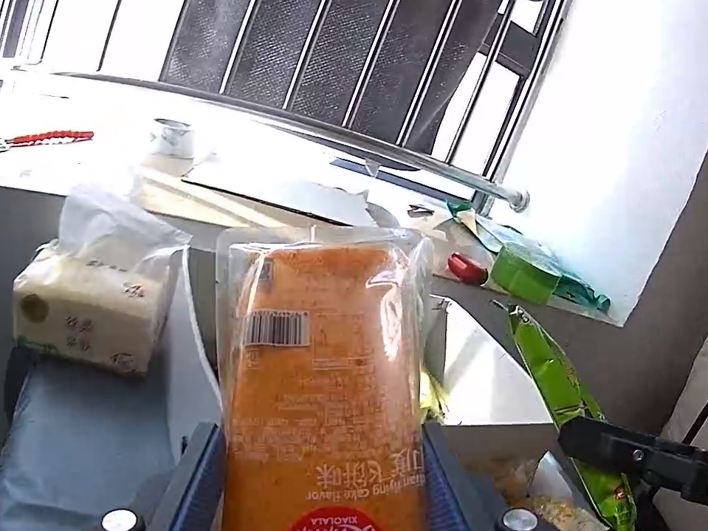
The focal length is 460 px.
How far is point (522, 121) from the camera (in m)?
1.000
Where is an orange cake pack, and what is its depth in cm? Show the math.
Location: (321, 431)
Edge pixels: (224, 428), (421, 428)
Size in the image = 421 - 224 = 197 px
True size: about 5.0 cm
Depth = focal length * true size / size in the image = 460 * 5.0 / 197 = 11.7 cm
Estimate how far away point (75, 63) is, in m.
0.669
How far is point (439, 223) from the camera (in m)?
0.847
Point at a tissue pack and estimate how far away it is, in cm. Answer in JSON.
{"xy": [93, 314], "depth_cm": 34.4}
